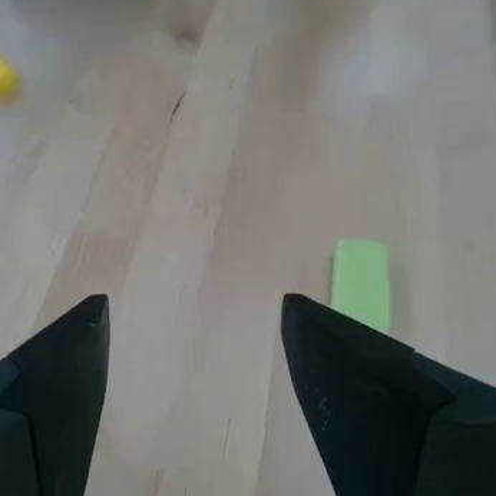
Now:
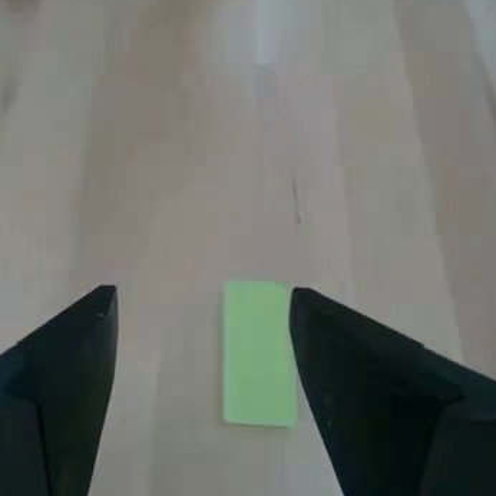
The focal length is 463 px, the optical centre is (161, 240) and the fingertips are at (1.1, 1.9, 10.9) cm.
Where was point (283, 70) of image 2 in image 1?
[396, 100]
